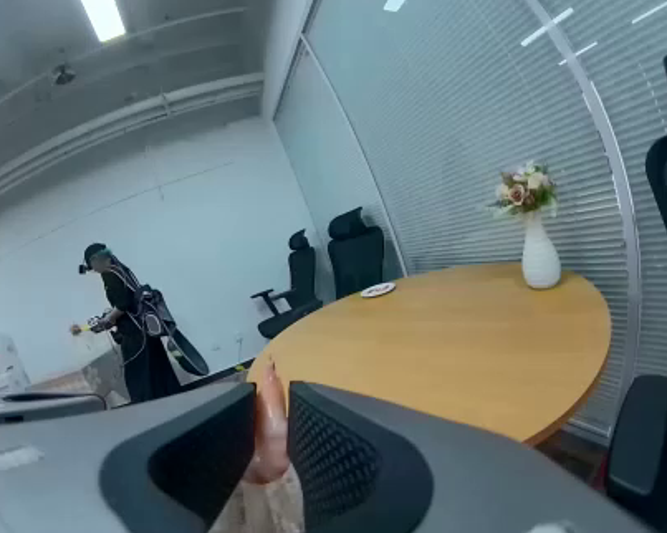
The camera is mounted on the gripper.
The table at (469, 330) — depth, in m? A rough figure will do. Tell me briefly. About 0.6 metres from the camera.
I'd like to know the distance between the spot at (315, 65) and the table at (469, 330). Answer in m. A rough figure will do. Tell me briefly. I'd say 1.7 metres.
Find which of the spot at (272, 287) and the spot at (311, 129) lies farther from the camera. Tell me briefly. Looks like the spot at (272, 287).
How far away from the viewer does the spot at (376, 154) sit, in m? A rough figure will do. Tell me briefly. Roughly 1.3 metres from the viewpoint.
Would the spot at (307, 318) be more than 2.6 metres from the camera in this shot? no
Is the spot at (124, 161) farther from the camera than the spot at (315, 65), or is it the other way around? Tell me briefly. Farther: the spot at (124, 161)
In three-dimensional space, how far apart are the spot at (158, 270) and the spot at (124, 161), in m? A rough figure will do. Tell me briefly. Straight line: 1.3 metres.
